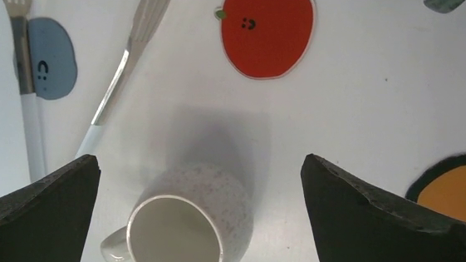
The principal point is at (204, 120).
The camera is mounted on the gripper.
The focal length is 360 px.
how far away is the cream mug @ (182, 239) from the gripper's fingertips in x, y and z? use centimetres and camera axes x right, y up, z backward, measuring from the fingertips. -> (-1.8, -8.8, -16.9)
